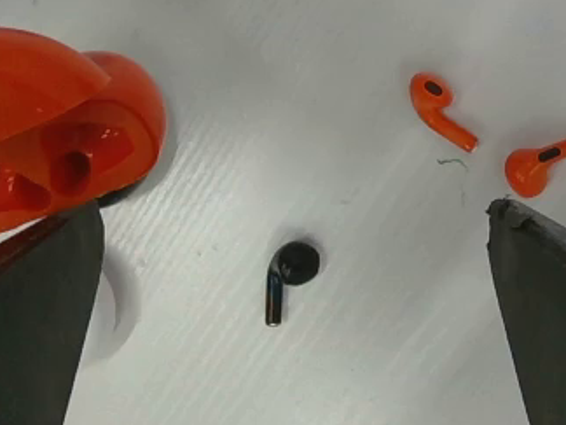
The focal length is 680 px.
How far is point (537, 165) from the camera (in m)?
0.221
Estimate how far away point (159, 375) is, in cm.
25.7
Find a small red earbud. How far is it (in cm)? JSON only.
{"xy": [432, 95], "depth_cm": 22.8}
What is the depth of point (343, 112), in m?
0.243
